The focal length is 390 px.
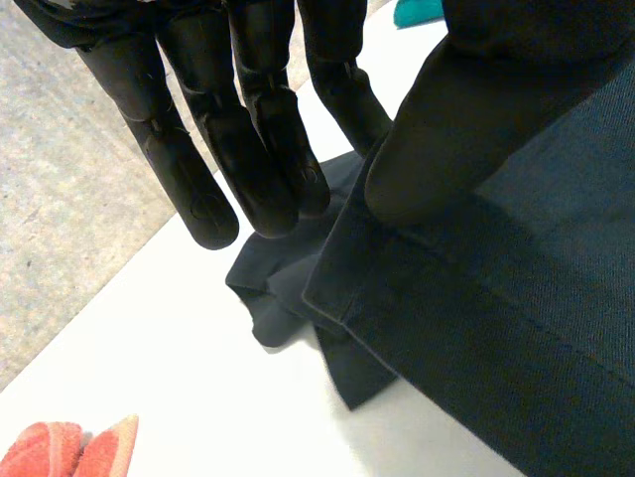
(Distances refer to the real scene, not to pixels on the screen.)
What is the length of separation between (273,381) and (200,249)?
0.887ft

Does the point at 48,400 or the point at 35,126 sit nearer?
the point at 48,400

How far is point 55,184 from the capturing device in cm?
55.7

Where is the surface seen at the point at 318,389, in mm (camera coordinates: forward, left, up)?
(245, 0, -93)

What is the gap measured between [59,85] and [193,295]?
38.0 cm

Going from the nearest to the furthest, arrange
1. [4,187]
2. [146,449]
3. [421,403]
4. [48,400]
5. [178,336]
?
[421,403] < [146,449] < [178,336] < [48,400] < [4,187]

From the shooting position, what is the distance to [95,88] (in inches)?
22.42

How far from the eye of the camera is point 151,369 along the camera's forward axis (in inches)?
14.46

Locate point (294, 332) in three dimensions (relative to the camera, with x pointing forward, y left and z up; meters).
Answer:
(0.292, 0.018, -0.068)

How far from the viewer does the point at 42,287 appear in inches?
22.25

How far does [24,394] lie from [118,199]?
0.963 feet

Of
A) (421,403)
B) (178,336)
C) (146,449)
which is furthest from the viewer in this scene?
(178,336)

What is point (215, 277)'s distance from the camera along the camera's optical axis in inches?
16.60

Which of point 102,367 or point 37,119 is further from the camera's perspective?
point 37,119

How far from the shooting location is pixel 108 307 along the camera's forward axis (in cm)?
54.4

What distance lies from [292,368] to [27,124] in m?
0.522

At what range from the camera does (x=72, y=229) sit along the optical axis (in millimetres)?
579

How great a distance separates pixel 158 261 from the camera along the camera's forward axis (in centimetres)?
55.6

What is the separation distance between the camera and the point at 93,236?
596 mm

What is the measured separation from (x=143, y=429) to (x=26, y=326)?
0.379 m

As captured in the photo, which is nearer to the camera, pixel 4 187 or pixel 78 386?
pixel 78 386

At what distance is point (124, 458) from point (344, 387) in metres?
0.190

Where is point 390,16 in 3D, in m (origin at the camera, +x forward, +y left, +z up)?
(0.764, -0.142, 0.445)
